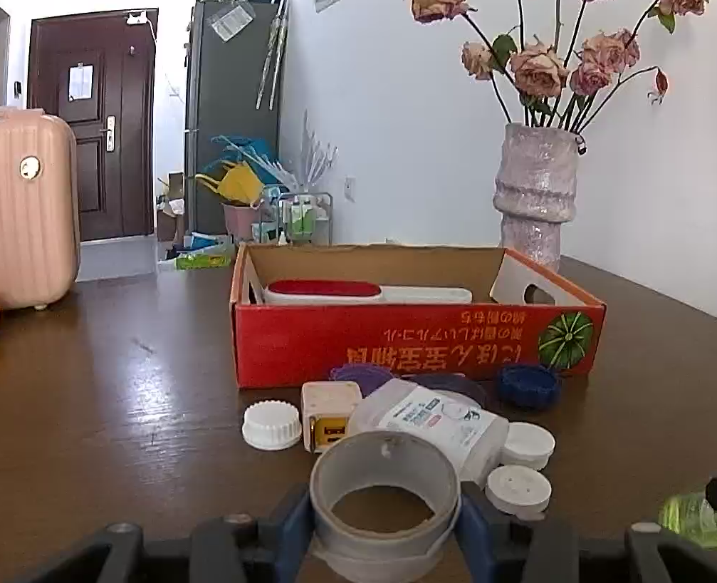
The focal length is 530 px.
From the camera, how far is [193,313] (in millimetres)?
583

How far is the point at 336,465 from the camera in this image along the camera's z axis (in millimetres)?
148

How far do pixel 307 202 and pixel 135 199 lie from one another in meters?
2.896

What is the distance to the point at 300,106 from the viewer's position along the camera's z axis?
2782 mm

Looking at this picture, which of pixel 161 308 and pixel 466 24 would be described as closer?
pixel 161 308

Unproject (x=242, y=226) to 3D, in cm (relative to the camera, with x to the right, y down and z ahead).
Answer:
(-62.1, -35.4, 280.5)

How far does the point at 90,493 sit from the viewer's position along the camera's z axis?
0.277 m

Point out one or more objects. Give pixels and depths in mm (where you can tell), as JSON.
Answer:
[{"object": "red cardboard box", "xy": [419, 346], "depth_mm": 432}, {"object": "grey tape roll", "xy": [384, 503]}, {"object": "small cream cube", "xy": [330, 414], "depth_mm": 329}]

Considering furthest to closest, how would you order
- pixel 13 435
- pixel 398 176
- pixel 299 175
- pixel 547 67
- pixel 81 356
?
pixel 299 175 > pixel 398 176 > pixel 547 67 > pixel 81 356 > pixel 13 435

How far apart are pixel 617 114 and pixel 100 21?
459.2 cm

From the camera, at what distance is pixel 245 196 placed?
2750mm

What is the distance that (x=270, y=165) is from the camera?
2558mm

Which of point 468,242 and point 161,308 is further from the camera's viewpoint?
point 468,242

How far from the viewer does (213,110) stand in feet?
9.879

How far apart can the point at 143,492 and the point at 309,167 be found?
2504 millimetres

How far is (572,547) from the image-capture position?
0.266ft

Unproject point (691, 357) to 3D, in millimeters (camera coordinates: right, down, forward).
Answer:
(390, 66, 533)

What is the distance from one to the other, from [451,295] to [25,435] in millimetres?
470
